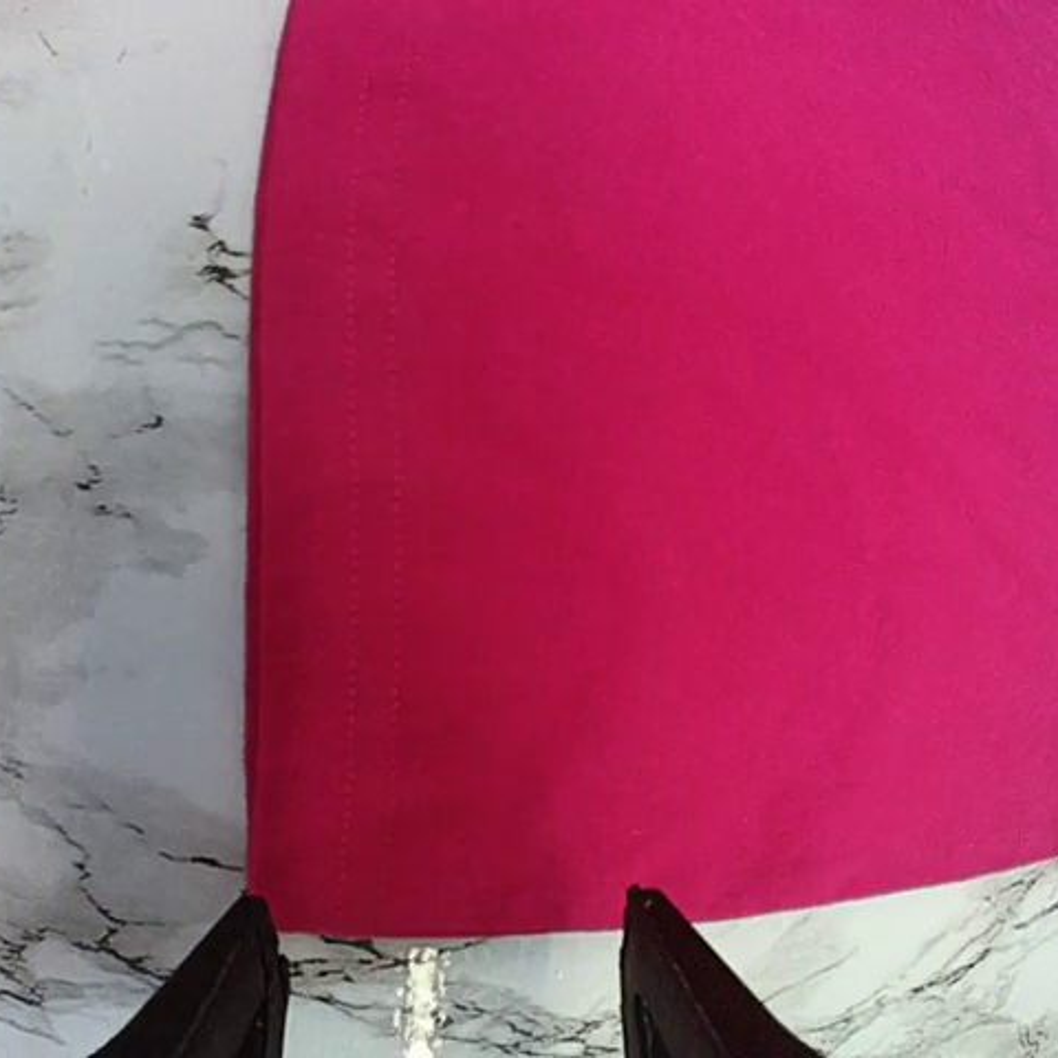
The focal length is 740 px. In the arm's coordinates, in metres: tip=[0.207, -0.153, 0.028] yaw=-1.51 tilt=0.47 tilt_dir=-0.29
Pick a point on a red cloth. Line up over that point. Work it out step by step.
Red cloth: at (691, 486)
Going straight down, the gripper lands at: (426, 863)
Error right in the image ≈ 0.048 m
Error up in the image ≈ 0.062 m
Image right, in the arm's axes = (cos(yaw), sin(yaw)) = (cos(-1.51), sin(-1.51)) = (0.061, -0.998)
Image up, in the arm's axes = (-sin(yaw), cos(yaw)) = (0.998, 0.061)
Move = error right · image right + error up · image up = 0.048 · (0.061, -0.998) + 0.062 · (0.998, 0.061) = (0.065, -0.044) m
New position = tip + move = (0.207, -0.153) + (0.065, -0.044) = (0.272, -0.197) m
Length of the move = √(0.065² + (-0.044)²) = 0.078 m
Lined up to begin with (within 0.02 m)? 0.078 ≥ 0.02, so no
